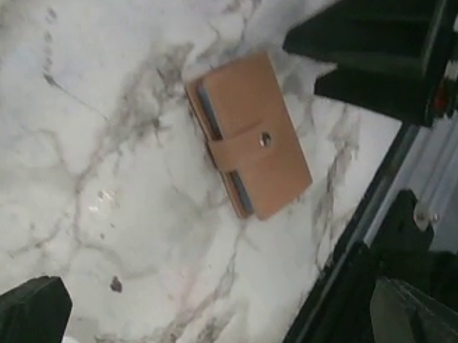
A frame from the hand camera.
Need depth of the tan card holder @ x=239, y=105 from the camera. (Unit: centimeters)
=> 36.1 centimeters or so.
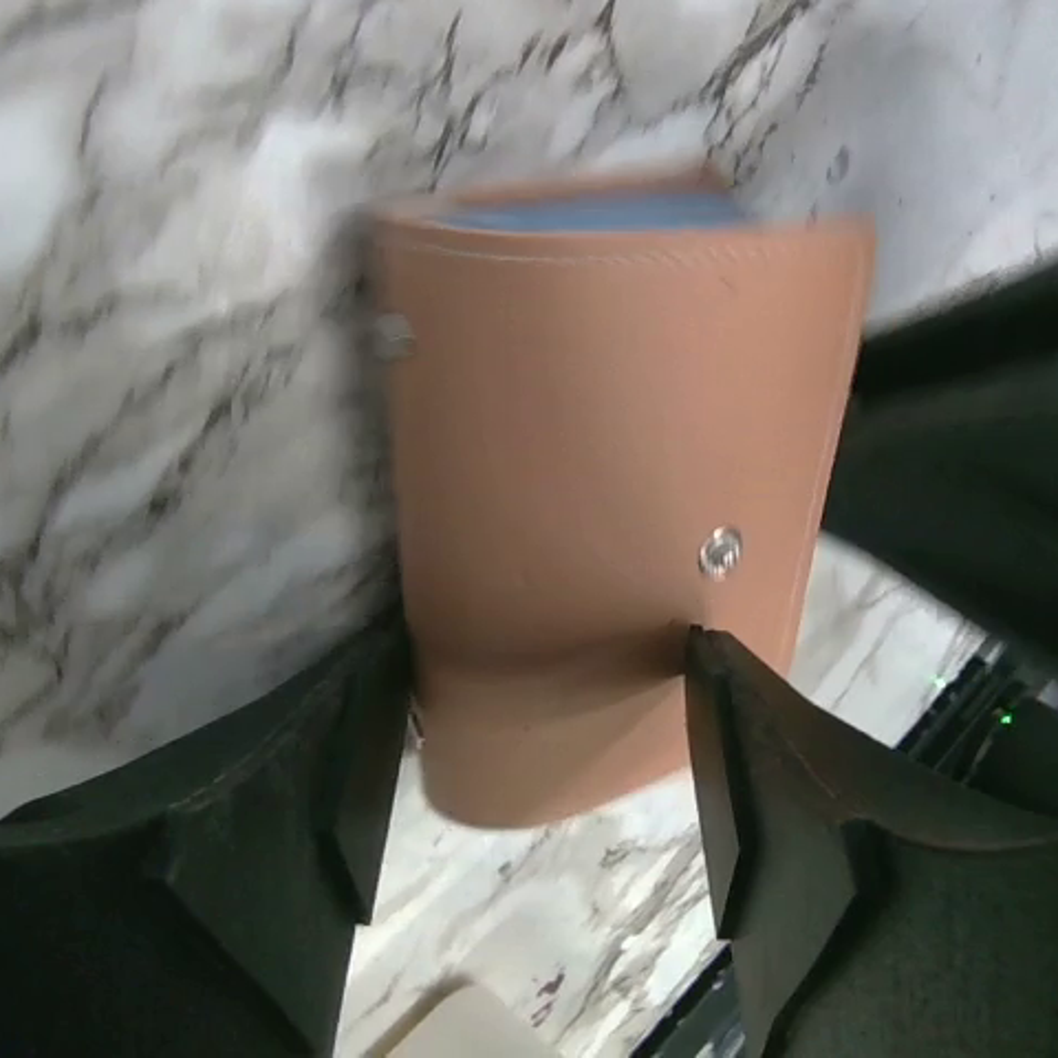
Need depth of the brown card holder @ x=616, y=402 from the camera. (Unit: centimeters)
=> 12.1 centimeters or so.
